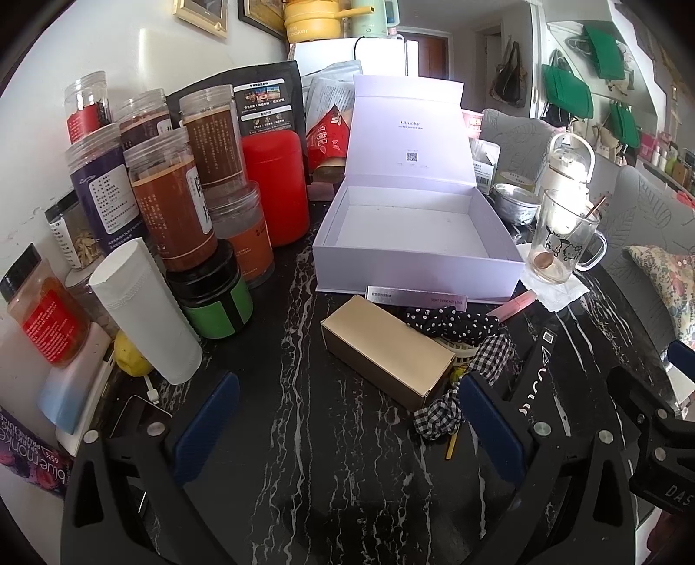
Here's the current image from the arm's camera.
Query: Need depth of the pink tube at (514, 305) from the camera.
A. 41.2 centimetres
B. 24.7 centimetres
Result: B.
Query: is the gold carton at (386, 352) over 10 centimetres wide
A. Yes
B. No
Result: B.
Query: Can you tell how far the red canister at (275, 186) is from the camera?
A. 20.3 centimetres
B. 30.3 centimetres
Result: B.
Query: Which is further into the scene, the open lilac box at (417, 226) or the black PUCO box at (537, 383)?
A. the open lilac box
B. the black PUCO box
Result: A.
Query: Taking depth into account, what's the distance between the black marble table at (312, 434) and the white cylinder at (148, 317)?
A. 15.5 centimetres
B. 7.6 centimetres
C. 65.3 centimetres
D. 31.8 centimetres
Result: A.
